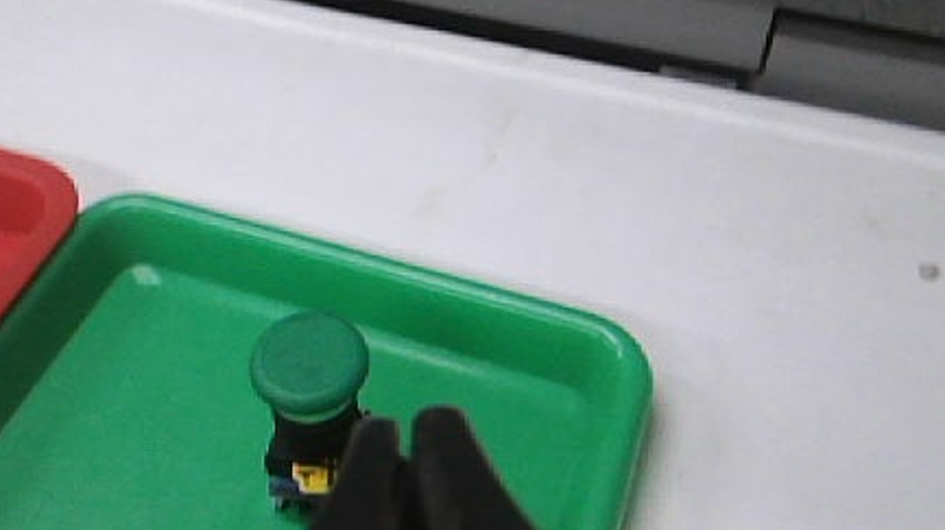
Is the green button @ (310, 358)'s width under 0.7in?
no
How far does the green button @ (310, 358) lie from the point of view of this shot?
approx. 13.4in
